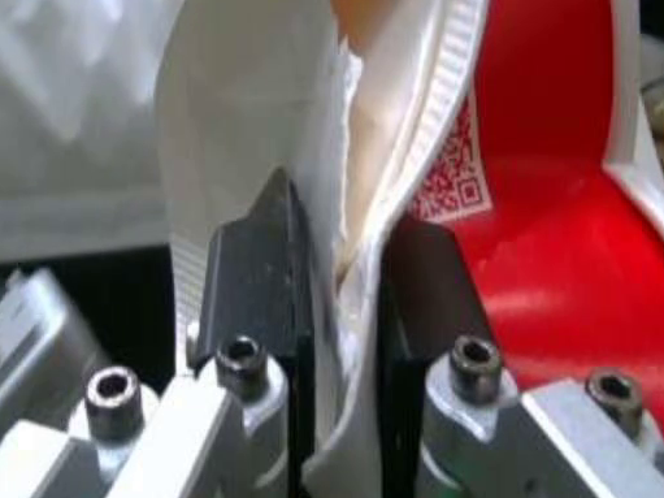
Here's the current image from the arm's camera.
Q1. Is pixel column 85, row 181 out past 0.3 m from the camera?
A1. yep

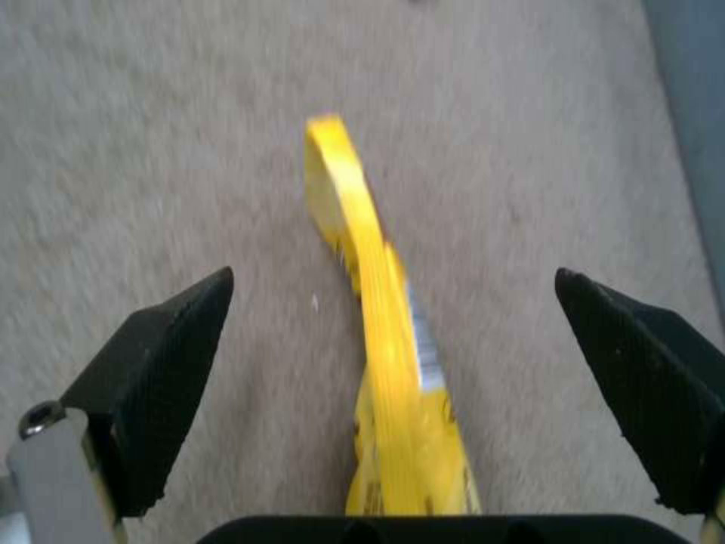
Q2. Is pixel column 120, row 210 out past 0.1 m from the camera?
A2. yep

